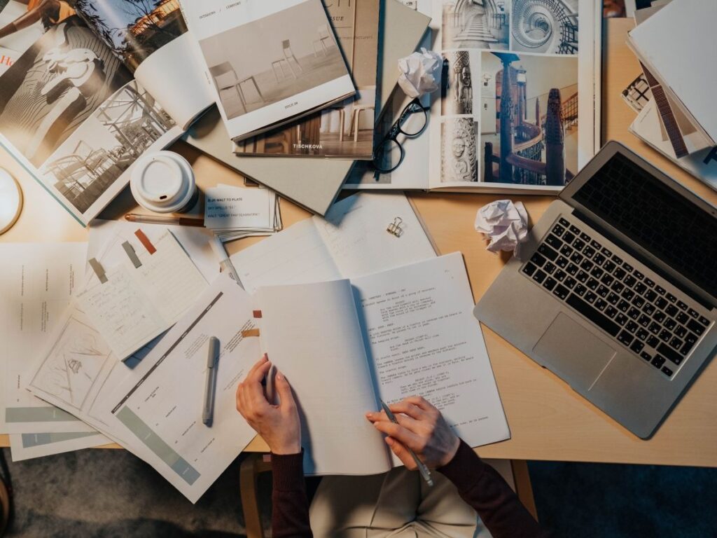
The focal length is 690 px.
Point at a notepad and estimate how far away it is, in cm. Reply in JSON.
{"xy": [142, 294], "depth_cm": 103.2}
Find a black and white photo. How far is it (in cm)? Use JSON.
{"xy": [106, 146], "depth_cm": 103.5}
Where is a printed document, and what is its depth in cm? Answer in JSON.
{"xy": [381, 359], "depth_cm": 103.6}
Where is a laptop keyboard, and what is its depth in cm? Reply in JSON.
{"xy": [617, 296], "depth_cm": 102.3}
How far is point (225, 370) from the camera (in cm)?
102.6
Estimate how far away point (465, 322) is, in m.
1.043
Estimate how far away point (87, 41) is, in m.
1.039
